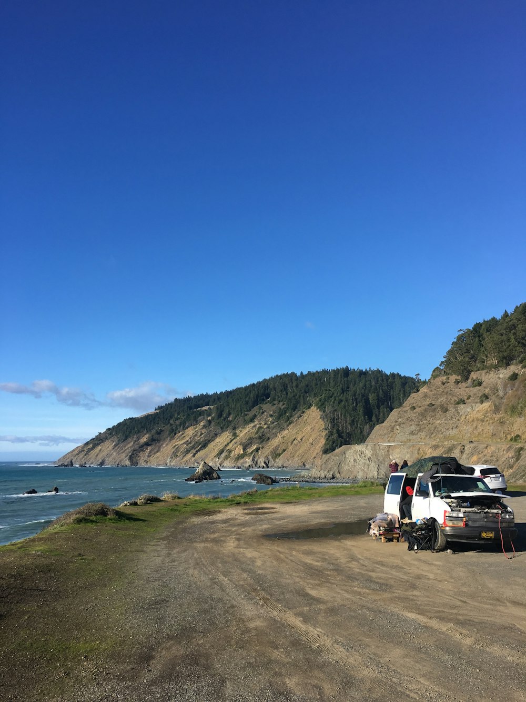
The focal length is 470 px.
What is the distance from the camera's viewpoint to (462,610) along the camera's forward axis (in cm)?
788

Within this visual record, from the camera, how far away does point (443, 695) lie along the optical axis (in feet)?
16.0

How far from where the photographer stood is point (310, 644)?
6.34 metres

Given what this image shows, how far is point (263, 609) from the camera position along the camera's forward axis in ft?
26.6

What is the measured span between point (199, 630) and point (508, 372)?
2998 inches

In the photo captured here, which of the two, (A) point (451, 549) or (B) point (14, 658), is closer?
(B) point (14, 658)

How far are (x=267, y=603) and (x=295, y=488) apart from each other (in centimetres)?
3473

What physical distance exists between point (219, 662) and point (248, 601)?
299 cm

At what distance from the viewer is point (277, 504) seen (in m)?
31.3

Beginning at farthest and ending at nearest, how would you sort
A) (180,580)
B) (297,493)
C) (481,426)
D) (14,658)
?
(481,426) → (297,493) → (180,580) → (14,658)

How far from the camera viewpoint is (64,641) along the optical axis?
666 centimetres

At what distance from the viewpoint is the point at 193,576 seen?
36.6 ft

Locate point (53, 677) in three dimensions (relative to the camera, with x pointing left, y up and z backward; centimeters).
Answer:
(242, -376, -546)

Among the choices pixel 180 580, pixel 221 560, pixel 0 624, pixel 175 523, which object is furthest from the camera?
pixel 175 523

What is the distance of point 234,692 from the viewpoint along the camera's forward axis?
504cm

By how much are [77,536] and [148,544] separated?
8.81 feet

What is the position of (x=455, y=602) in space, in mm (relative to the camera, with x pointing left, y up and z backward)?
(-3385, -4426, -8336)

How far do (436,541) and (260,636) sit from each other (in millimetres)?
8112

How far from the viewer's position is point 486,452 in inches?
2114

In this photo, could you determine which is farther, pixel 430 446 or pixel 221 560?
pixel 430 446

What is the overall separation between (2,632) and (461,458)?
59606 millimetres

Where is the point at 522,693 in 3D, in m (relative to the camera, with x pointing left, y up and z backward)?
(-2.67, -3.53, -4.88)

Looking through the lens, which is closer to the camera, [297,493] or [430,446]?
[297,493]
